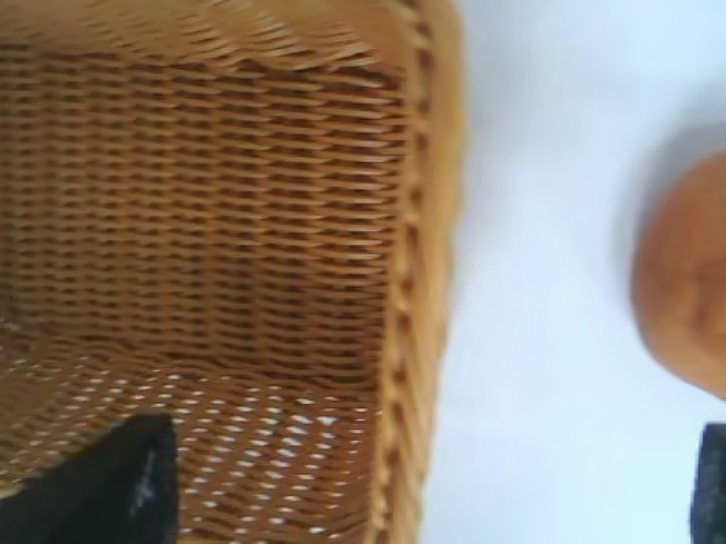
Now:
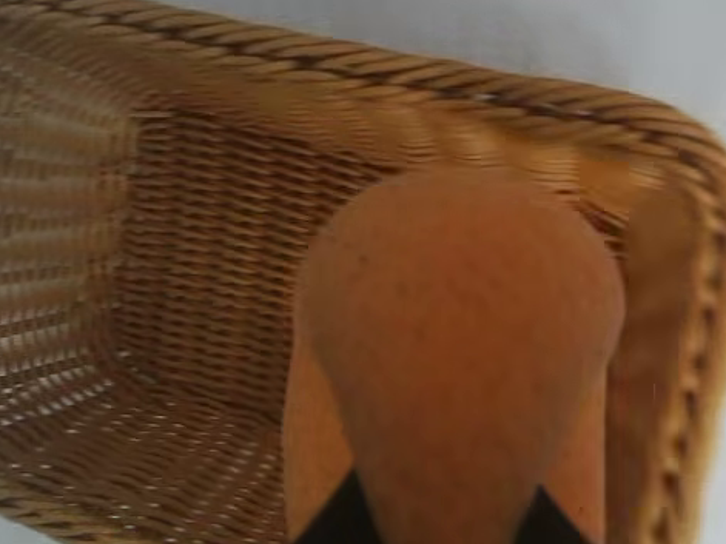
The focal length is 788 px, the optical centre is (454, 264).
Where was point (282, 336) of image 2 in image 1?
[124, 261]
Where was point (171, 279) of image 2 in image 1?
[15, 222]
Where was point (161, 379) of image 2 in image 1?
[23, 325]
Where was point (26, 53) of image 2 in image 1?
out of view
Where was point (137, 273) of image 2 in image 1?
out of view
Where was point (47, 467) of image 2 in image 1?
out of view
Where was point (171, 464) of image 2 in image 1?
[20, 401]
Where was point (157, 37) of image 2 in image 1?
out of view
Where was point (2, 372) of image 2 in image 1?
out of view
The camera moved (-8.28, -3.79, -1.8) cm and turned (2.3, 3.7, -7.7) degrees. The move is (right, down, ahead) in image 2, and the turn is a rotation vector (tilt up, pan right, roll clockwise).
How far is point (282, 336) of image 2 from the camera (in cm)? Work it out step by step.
Match in image 1: (124, 261)
Lens distortion: small
Corrected for the turn = (124, 261) rotated by (-2.3, -3.7, 7.7) degrees = (64, 244)
Disparity in x = 64 − 282 = -218 px
Pixels from centre = 64 − 454 = -390 px
Depth = (focal length × move right − pixels from centre × move ahead) ÷ disparity = (788 × (-8.28) − (-390) × (-1.8)) ÷ (-218) = (-6524.64 − 702) ÷ (-218) = -7226.64 ÷ (-218) = 33.1 cm
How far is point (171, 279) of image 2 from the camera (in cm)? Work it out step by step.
Match in image 1: (15, 222)
Lens distortion: small
Corrected for the turn = (15, 222) rotated by (-2.3, -3.7, 7.7) degrees = (-45, 189)
Disparity in x = -45 − 171 = -216 px
Pixels from centre = -45 − 454 = -499 px
Depth = (focal length × move right − pixels from centre × move ahead) ÷ disparity = (788 × (-8.28) − (-499) × (-1.8)) ÷ (-216) = (-6524.64 − 898.2) ÷ (-216) = -7422.84 ÷ (-216) = 34.4 cm
